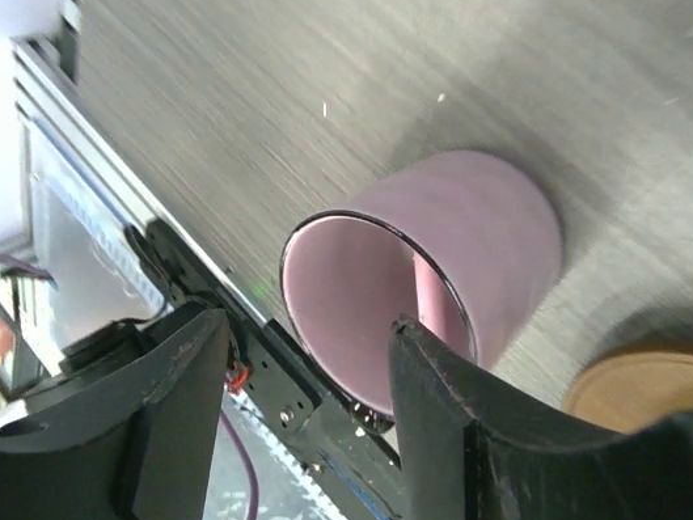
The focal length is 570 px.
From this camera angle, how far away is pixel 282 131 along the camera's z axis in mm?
320

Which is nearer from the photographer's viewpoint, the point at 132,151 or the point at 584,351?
the point at 584,351

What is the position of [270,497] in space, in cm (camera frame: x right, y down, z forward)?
(-7.3, 22.7, 54.1)

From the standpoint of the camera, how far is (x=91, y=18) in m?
0.394

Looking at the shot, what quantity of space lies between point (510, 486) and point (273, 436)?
0.452m

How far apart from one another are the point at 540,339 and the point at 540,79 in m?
0.120

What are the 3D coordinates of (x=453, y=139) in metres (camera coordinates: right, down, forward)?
(0.047, -0.053, 0.254)

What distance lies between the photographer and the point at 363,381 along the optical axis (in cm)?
23.5

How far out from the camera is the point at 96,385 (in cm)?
8.9

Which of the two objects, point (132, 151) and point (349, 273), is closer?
point (349, 273)

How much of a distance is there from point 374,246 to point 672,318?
0.409ft

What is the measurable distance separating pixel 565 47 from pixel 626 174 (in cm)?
5.2

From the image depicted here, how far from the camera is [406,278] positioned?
0.277 meters

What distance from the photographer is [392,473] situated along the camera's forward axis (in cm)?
39.7

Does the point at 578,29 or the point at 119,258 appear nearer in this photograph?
the point at 578,29

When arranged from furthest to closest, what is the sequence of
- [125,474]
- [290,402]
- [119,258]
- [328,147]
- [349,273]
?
[119,258], [290,402], [328,147], [349,273], [125,474]

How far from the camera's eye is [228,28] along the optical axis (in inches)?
12.24

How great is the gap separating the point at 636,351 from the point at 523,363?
0.072 m

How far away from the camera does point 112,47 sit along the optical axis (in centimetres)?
39.1

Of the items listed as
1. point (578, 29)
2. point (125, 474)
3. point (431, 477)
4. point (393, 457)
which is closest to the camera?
point (125, 474)

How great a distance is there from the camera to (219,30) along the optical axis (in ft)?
1.039

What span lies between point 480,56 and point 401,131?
0.173 feet

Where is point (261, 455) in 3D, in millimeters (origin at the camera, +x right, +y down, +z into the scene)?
(-77, 176, 510)
